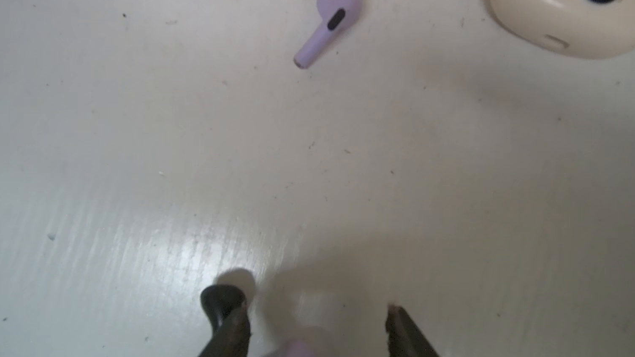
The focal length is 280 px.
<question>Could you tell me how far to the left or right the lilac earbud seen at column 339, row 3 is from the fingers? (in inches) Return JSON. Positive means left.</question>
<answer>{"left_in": -0.3}</answer>
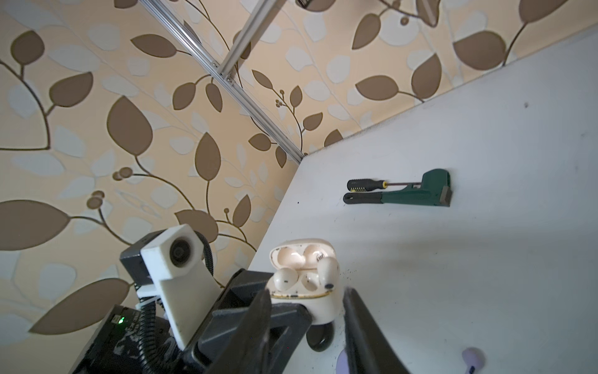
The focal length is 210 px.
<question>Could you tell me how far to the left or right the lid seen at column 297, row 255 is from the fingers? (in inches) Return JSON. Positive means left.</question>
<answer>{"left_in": 0.2}</answer>
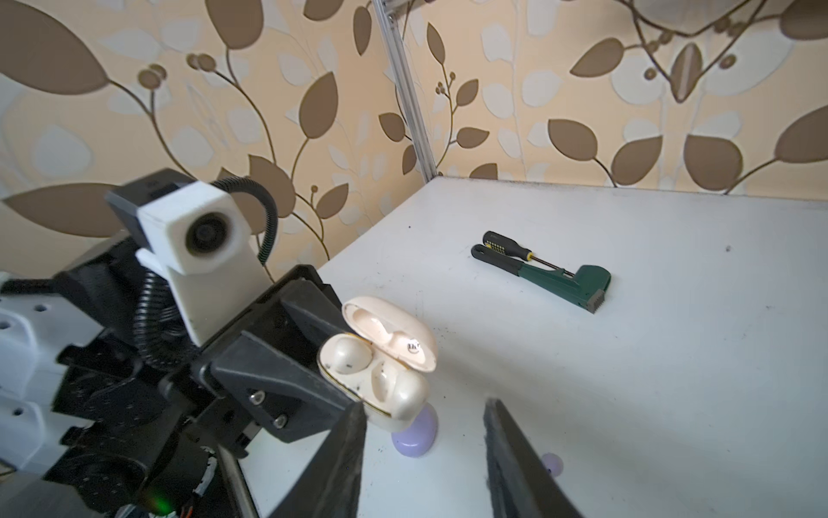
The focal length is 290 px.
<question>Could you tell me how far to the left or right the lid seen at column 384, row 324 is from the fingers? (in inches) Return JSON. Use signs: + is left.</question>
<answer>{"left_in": 0.7}</answer>
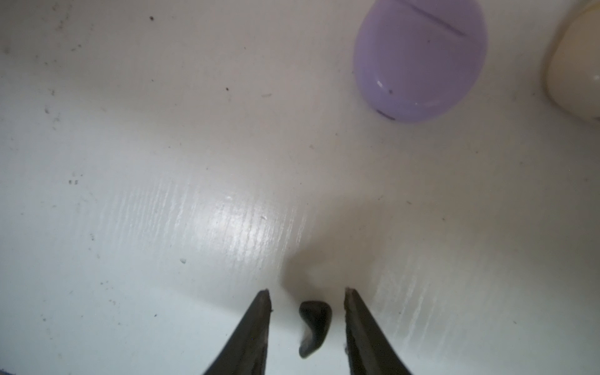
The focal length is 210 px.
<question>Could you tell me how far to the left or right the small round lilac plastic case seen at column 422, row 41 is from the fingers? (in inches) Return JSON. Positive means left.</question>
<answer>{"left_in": -1.6}</answer>
